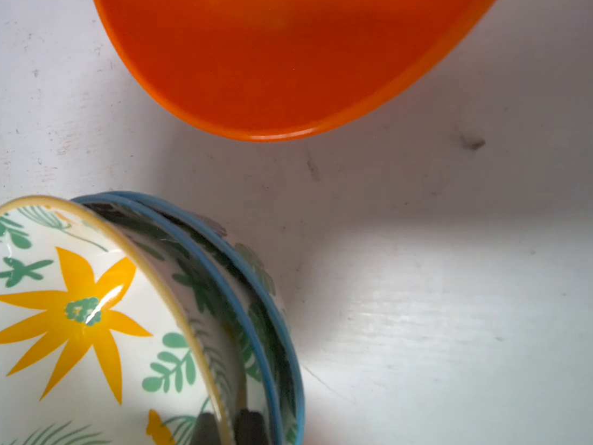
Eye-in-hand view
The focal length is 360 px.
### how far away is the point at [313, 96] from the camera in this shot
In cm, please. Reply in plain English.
In this image, the depth of the point at [313, 96] is roughly 9.4 cm.

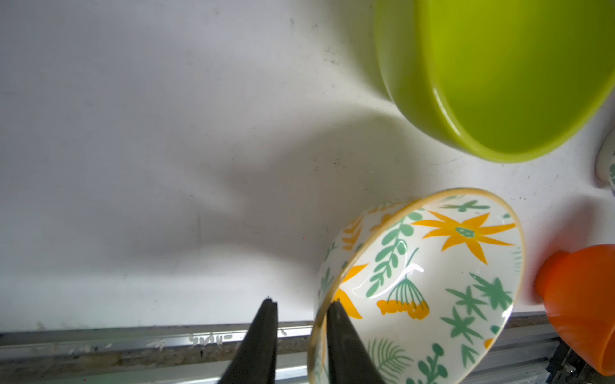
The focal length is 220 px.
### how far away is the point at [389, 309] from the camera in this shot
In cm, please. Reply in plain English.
In this image, the depth of the point at [389, 309] is roughly 15.0 cm.

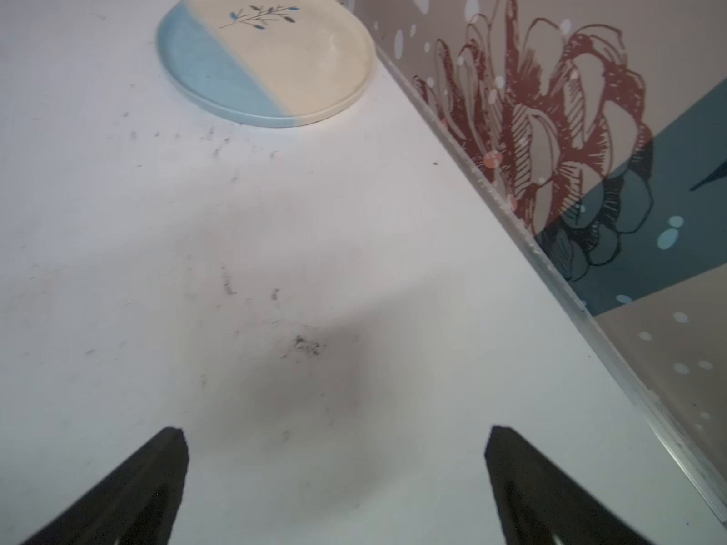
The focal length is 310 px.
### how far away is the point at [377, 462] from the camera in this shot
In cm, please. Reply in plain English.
In this image, the depth of the point at [377, 462] is roughly 17.6 cm.

